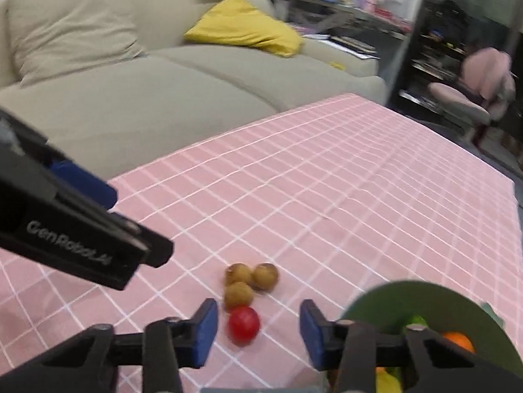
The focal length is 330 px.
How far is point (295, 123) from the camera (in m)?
0.662
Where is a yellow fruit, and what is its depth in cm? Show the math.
Position in the image: (265, 274)
Edges: (265, 263), (265, 290)
Span in the image = 290 - 263 = 27 px
Physical span ≈ 2.6 cm
Depth = focal length * physical span / span in the image = 330 * 2.6 / 27 = 31.8 cm
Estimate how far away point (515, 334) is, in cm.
31.9
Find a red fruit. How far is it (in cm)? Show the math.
Position in the image: (244, 319)
Edges: (227, 325), (260, 325)
Span in the image = 260 - 227 = 33 px
Physical span ≈ 2.8 cm
Depth = focal length * physical span / span in the image = 330 * 2.8 / 33 = 28.0 cm
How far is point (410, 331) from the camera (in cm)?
8.8
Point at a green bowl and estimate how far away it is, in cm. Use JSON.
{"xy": [386, 306], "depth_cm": 24.9}
